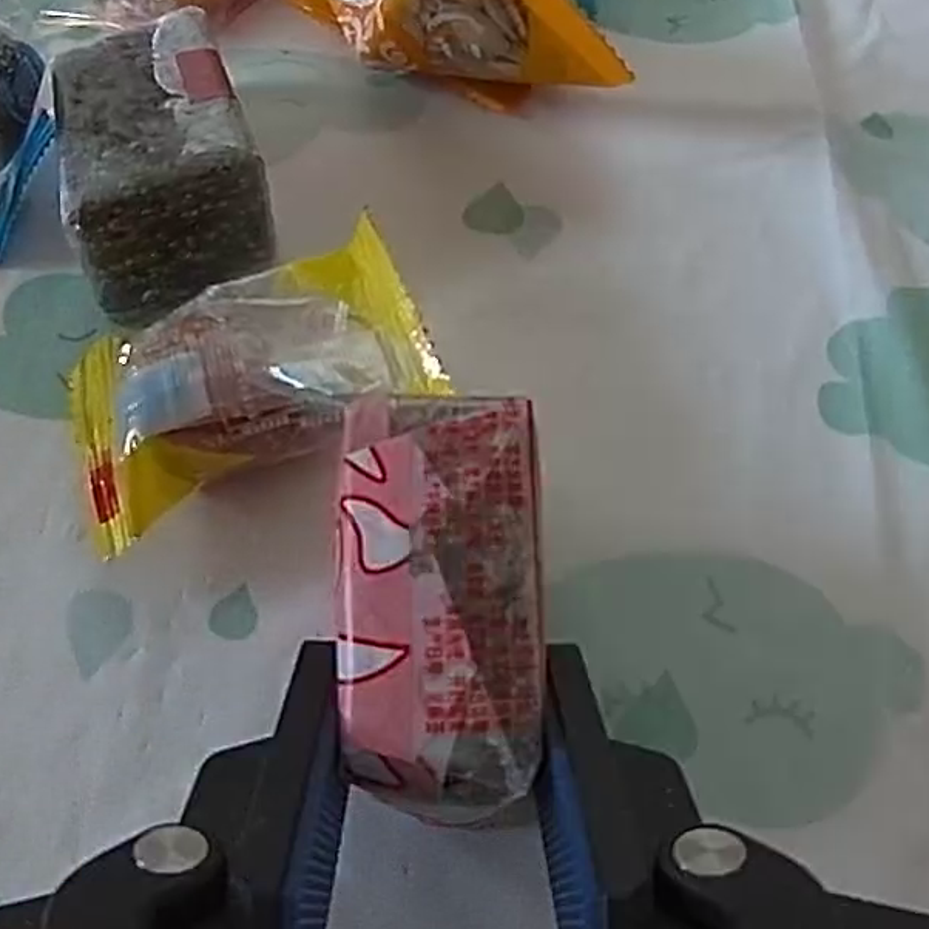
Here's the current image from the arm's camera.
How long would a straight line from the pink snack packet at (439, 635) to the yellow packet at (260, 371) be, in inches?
2.0 in
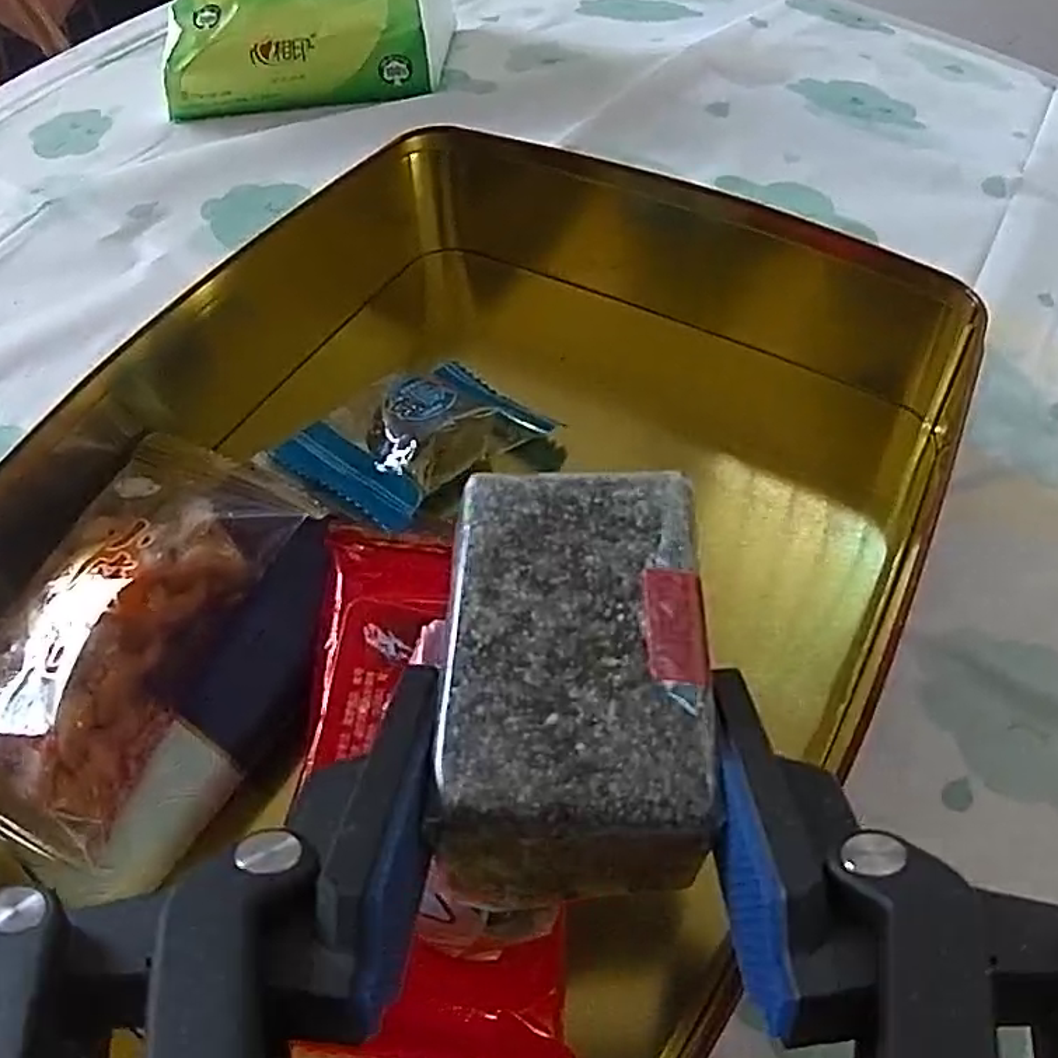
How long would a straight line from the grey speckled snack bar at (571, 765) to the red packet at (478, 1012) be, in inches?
2.6 in
